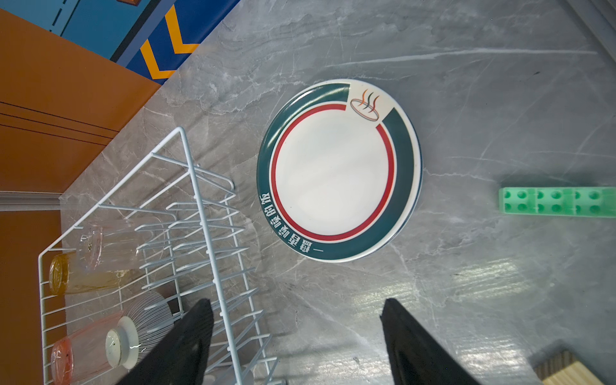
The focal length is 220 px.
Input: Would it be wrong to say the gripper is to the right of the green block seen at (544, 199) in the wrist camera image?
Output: yes
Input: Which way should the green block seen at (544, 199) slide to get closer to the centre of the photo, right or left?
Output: left
